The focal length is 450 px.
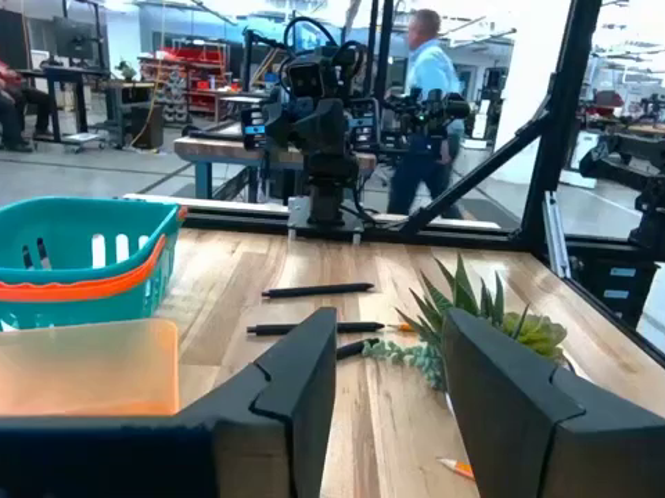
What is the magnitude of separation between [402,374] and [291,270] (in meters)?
0.253

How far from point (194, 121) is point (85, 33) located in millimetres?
1291

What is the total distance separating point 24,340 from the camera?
32.1 cm

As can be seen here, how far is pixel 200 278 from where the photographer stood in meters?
0.576

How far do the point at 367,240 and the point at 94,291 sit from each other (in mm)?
477

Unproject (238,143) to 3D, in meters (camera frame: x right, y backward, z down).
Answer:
(-0.369, -1.809, -0.421)

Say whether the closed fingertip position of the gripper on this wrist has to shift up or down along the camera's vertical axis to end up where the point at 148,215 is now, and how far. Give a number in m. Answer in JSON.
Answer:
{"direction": "up", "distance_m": 0.061}

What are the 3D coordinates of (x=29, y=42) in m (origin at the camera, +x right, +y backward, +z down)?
(-2.928, -4.487, -2.008)

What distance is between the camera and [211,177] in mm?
1876

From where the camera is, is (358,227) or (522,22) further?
(522,22)

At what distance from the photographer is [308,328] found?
93 millimetres

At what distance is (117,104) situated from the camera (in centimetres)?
470.0

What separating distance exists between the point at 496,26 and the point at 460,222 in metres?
3.882

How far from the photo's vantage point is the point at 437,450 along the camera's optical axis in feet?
1.084

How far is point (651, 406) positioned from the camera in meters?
0.388

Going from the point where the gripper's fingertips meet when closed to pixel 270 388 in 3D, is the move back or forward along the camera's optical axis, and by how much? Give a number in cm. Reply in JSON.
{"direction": "back", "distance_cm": 4.1}

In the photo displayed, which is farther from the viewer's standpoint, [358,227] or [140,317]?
[358,227]

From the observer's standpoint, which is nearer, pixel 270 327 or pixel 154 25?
pixel 270 327

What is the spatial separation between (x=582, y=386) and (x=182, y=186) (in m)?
3.979

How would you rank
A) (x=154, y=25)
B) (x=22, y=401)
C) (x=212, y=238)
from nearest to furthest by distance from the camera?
(x=22, y=401)
(x=212, y=238)
(x=154, y=25)

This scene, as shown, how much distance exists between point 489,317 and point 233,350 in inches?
9.42

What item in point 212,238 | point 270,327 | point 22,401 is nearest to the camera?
point 22,401

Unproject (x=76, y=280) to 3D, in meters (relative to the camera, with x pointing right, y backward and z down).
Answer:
(-0.197, -0.355, 0.024)

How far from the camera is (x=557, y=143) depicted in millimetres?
706

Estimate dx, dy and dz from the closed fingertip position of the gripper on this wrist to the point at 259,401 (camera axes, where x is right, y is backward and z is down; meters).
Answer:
(-0.026, 0.045, 0.002)

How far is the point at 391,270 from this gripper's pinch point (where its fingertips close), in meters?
0.538

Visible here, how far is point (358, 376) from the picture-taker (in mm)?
406
